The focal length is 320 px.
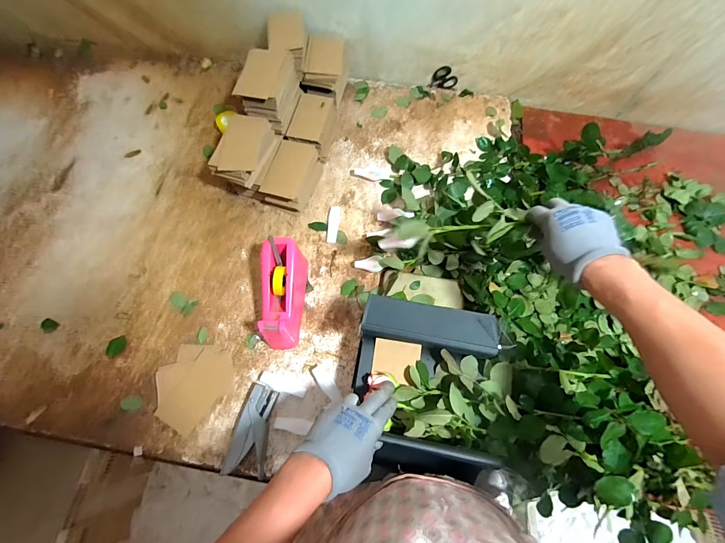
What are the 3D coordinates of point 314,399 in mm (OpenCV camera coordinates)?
(-90, 242, 613)

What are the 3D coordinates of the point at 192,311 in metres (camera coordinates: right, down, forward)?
(-0.352, 0.083, 0.670)

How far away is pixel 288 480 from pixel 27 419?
570mm

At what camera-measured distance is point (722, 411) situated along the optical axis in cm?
27.6

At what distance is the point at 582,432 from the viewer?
49.1 centimetres

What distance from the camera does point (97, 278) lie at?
696 mm

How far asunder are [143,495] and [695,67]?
1.998m

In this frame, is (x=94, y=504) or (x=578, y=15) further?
(x=94, y=504)

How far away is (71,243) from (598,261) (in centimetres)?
98.8

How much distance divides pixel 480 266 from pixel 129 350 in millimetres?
742

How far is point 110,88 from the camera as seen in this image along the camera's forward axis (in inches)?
35.29

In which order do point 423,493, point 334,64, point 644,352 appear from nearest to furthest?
point 644,352 → point 423,493 → point 334,64

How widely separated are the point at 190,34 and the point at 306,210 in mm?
655

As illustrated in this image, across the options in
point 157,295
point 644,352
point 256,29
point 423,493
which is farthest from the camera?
point 256,29

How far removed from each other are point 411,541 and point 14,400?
0.743 meters

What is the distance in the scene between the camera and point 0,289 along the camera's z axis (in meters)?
0.670

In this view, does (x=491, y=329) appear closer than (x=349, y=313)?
Yes

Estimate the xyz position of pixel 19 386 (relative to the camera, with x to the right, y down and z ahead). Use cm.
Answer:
(-63.5, 21.3, 59.9)

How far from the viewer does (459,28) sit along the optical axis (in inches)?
30.87

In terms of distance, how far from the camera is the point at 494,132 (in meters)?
0.850

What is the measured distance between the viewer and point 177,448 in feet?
1.871

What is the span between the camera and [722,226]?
764 mm
